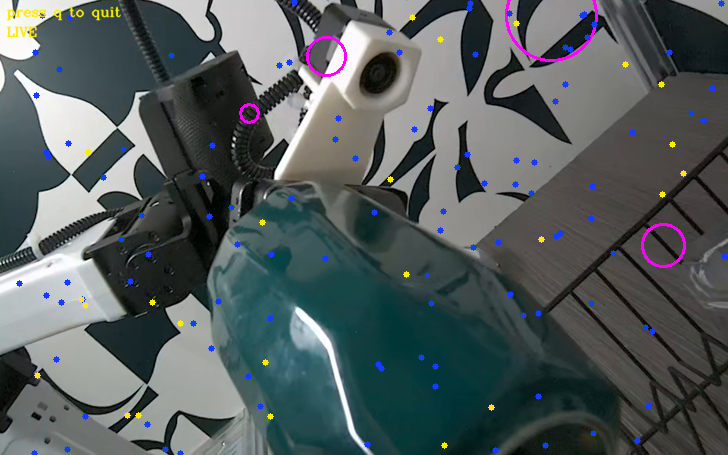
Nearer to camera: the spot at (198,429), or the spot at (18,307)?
the spot at (18,307)
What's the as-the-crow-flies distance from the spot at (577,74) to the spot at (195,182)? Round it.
0.68 m
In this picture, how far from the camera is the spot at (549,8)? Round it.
0.72 m
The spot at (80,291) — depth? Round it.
0.30 m
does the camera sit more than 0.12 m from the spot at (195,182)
yes
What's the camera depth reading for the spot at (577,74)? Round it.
0.77 m
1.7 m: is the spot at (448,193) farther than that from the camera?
no
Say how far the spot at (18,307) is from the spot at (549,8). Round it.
0.74 m
